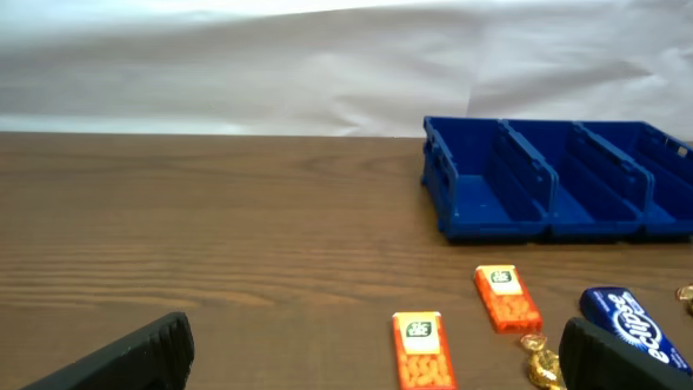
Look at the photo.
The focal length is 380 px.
Input: Which of the gold foil-wrapped candy @ (545, 374) or the blue pack @ (613, 310) leaves more empty space between itself and the top of the image?
A) the gold foil-wrapped candy B) the blue pack
Output: A
Input: To slide the gold foil-wrapped candy @ (545, 374) to the nearest side edge of the photo, which way should it move, right or left?
A) left B) right
Output: B
